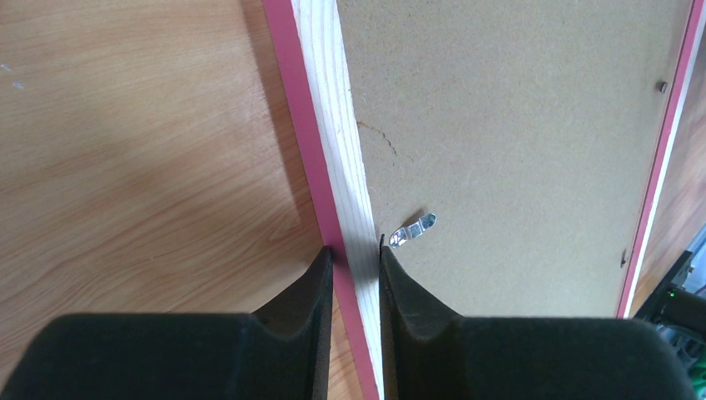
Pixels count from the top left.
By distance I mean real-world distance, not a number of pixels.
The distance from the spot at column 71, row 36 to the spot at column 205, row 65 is 3.0 cm.
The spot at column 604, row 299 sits 36.5 cm from the camera.
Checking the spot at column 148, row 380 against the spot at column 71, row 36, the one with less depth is the spot at column 148, row 380.
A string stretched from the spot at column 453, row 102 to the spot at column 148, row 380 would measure 15.0 cm.
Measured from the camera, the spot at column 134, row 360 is 3.2 cm away.
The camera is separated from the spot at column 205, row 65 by 10.3 cm.
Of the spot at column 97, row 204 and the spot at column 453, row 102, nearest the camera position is the spot at column 97, row 204.
